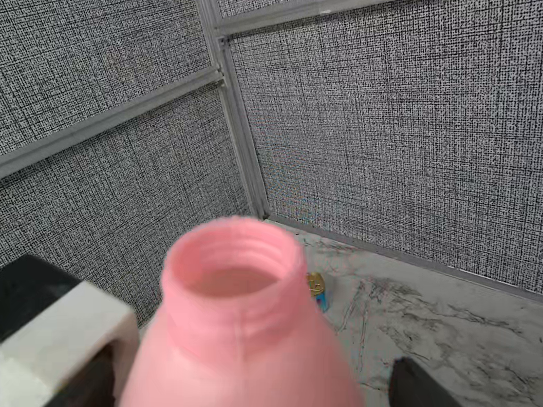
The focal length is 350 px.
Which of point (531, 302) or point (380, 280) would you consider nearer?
point (531, 302)

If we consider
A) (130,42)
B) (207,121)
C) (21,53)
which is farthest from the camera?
(207,121)

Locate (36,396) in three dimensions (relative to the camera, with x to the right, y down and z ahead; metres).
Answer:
(-0.060, 0.046, 0.087)

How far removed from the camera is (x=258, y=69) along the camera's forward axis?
2.533ft

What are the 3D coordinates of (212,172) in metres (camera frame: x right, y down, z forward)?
(-0.152, -0.077, 0.871)

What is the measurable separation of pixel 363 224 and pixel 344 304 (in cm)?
19.2

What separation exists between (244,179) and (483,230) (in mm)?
559

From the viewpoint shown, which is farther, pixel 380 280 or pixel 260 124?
pixel 260 124

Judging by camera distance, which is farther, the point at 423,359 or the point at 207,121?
the point at 207,121

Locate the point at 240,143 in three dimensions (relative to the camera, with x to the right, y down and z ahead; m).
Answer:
(-0.086, -0.151, 0.902)

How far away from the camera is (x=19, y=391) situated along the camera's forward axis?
0.09 metres

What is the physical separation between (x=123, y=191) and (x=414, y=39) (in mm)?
601

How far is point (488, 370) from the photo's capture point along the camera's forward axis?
1.671ft

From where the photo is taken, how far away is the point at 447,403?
7.9cm

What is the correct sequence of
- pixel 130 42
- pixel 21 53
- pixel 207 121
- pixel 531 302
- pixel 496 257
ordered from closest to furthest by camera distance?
1. pixel 21 53
2. pixel 531 302
3. pixel 496 257
4. pixel 130 42
5. pixel 207 121

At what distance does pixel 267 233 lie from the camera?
7.8cm

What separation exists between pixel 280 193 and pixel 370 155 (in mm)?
296

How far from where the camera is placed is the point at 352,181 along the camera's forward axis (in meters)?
0.75

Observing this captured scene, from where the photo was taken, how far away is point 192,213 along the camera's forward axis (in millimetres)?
845

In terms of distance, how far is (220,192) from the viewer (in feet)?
2.95

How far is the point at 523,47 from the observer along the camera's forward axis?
0.46m

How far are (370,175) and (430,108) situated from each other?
178 mm

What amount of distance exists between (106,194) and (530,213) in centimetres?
74.7
